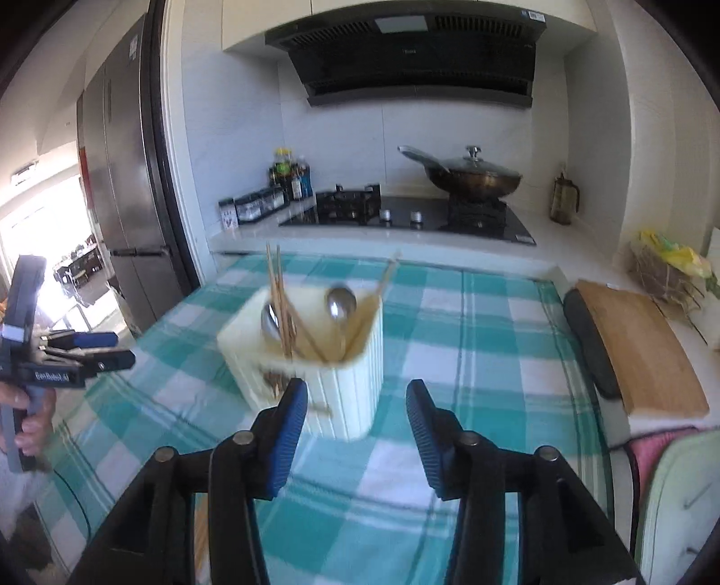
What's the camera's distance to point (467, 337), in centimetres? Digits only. 42.4
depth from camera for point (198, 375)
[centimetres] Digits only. 39.0
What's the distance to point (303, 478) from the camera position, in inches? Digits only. 10.1
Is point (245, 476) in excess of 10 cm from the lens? no
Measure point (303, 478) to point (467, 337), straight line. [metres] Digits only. 0.322
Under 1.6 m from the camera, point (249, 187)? yes
